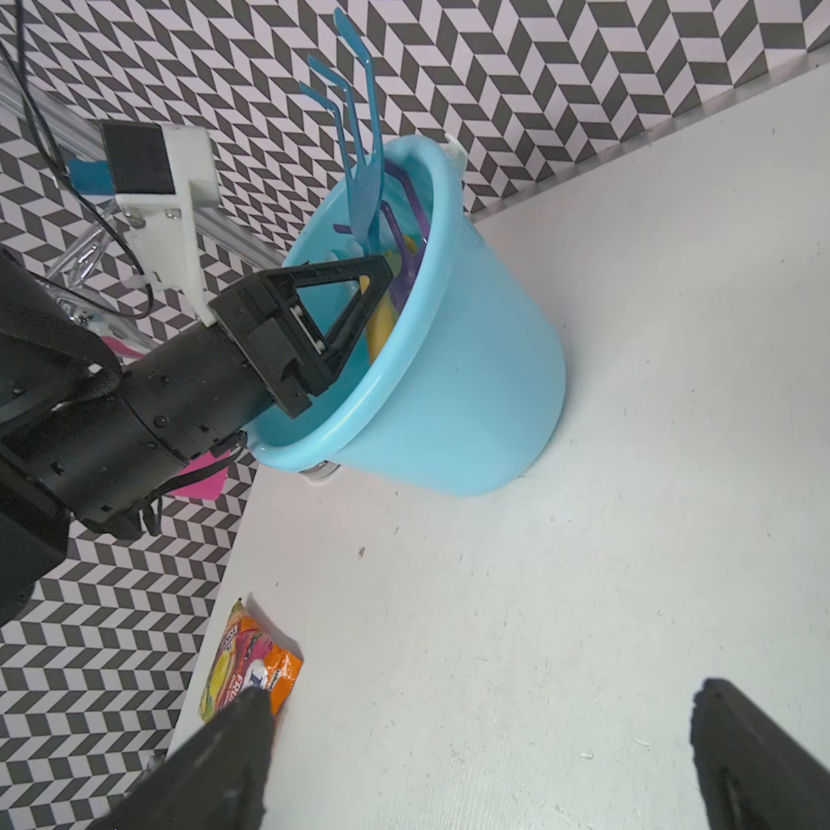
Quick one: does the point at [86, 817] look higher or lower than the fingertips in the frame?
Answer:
lower
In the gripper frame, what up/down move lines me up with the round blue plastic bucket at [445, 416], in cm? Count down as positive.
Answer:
3.1
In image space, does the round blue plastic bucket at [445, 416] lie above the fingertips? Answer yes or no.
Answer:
yes
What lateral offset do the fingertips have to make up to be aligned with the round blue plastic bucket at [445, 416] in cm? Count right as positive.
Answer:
-0.9
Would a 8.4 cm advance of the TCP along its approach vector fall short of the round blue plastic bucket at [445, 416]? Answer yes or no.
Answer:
yes
